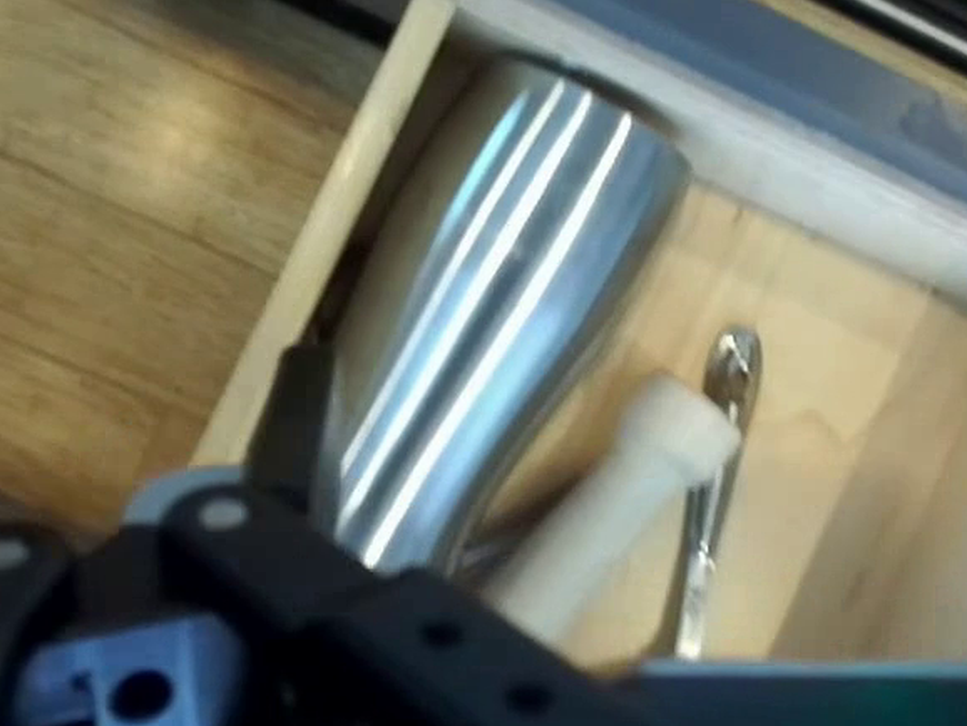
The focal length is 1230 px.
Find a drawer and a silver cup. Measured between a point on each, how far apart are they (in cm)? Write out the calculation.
Drawer: pixel (899, 236), depth ≈ 40.1 cm
Silver cup: pixel (541, 189), depth ≈ 37.2 cm
Difference across the image ≈ 12.0 cm
Depth difference = 40.1 − 37.2 = 2.9 cm
Total distance = √(difference across the image² + depth difference²) = √(12.0² + 2.9²) = 12.3 cm
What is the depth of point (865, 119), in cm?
34.5
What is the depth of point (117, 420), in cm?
103.4
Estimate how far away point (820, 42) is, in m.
0.342
